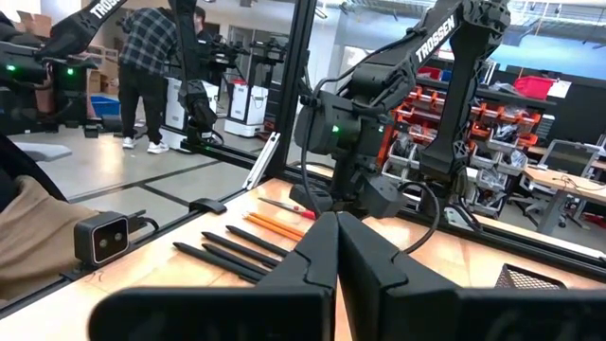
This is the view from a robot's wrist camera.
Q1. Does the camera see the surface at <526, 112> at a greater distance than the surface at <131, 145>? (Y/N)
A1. N

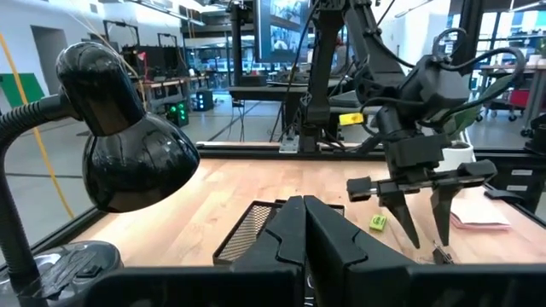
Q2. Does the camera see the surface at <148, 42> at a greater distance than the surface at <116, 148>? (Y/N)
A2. Y

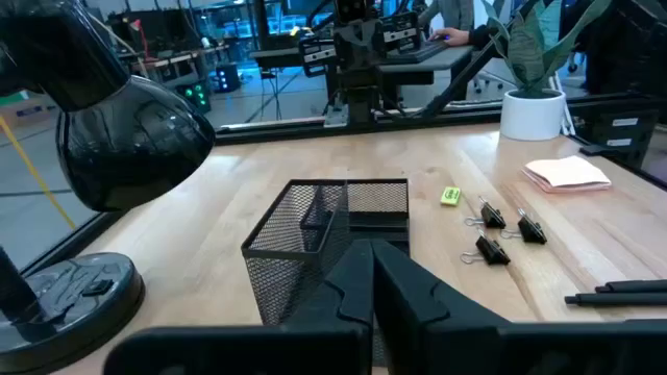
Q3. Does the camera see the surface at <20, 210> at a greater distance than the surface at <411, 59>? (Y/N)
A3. Y

